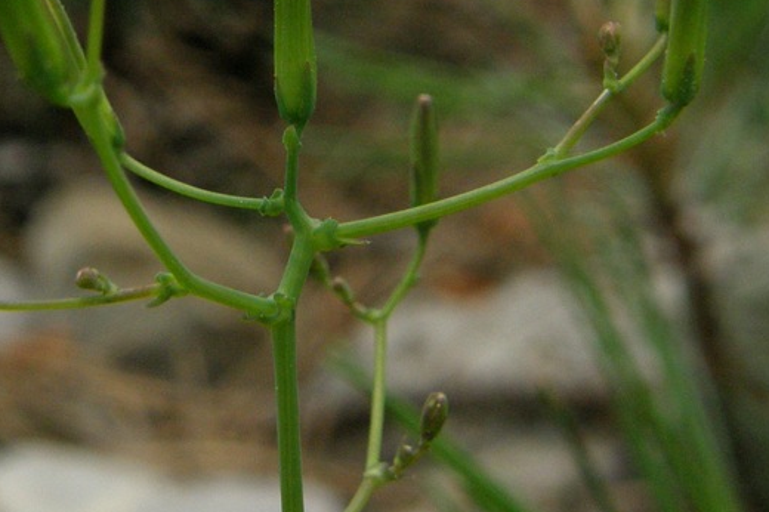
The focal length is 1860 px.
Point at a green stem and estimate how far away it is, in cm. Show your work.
Location: (499, 187)
Edge pixels: (336, 237), (676, 113)
Size in pixels = √((676 - 336)² + (237 - 113)²) = 362 px
Actual size ≈ 2.1 cm
Distance from the camera = focal length × actual size / size in pixels = 1860 × 2.1 / 362 = 10.8 cm
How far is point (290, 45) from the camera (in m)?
0.113
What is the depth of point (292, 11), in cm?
11.4
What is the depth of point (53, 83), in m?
0.104
